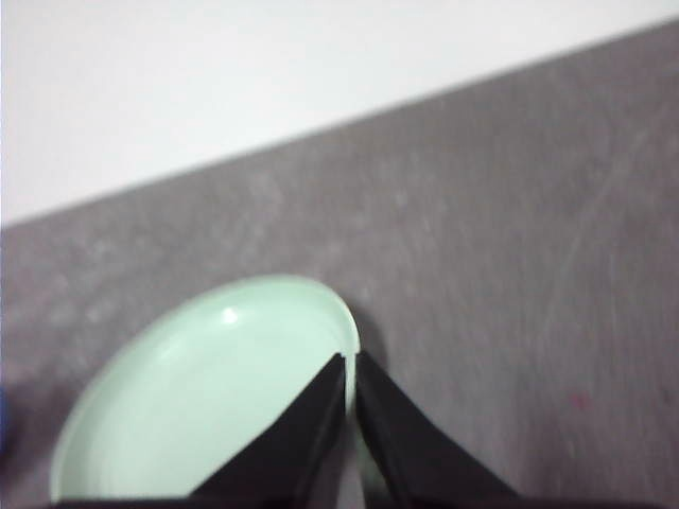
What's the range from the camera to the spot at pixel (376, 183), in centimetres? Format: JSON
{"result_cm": 51.7}
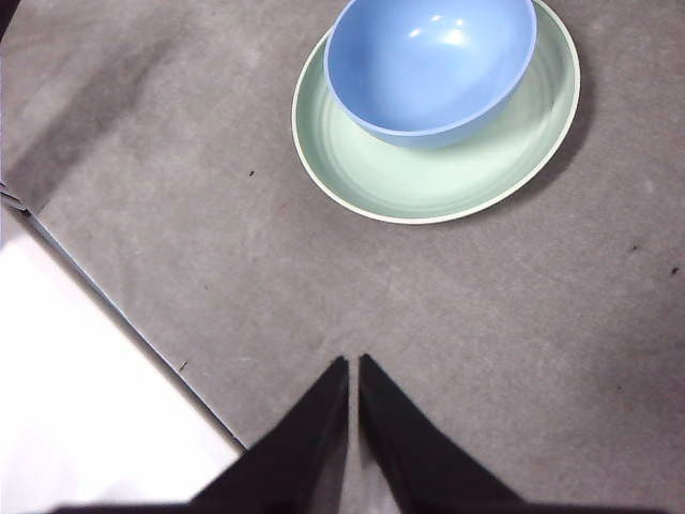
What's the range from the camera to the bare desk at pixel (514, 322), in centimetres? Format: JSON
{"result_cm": 30.0}
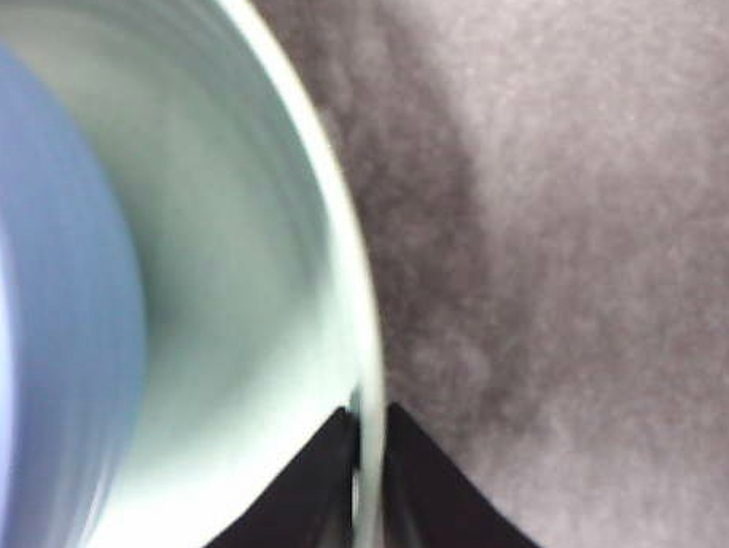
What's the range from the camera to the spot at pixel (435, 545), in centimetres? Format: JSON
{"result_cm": 8.0}
